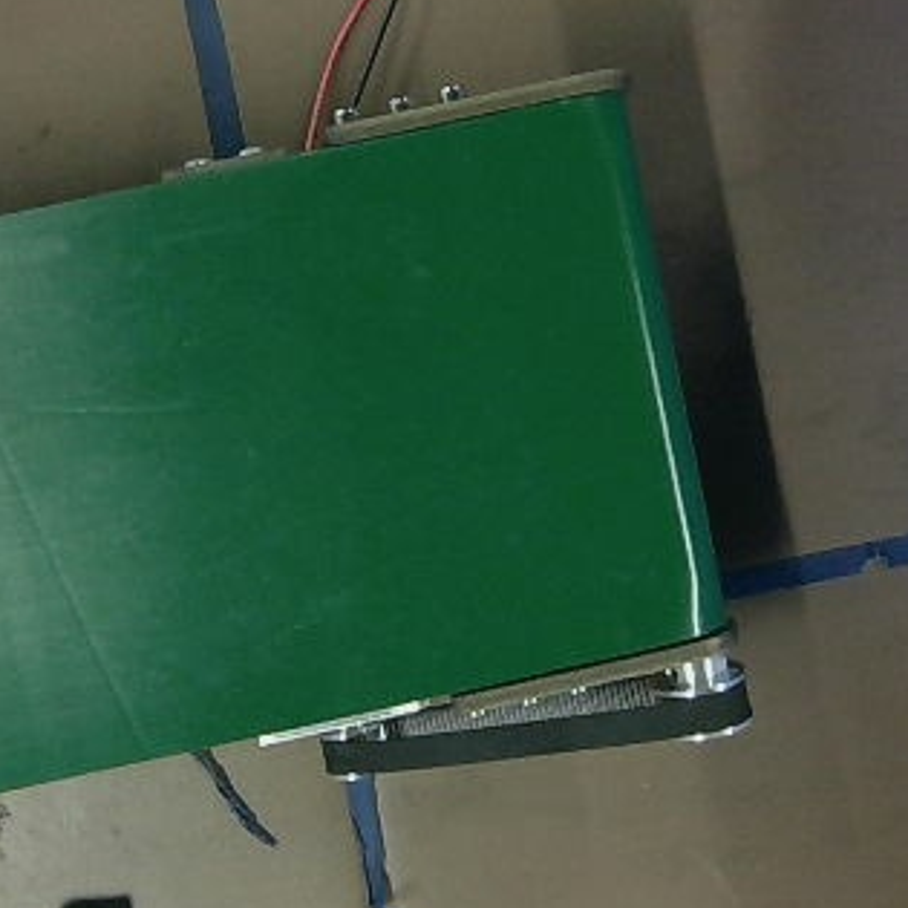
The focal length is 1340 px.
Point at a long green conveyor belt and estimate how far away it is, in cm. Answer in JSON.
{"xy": [206, 459], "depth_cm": 35.6}
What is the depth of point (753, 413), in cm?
43.2
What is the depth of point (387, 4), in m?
0.414
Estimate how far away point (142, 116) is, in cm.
41.4
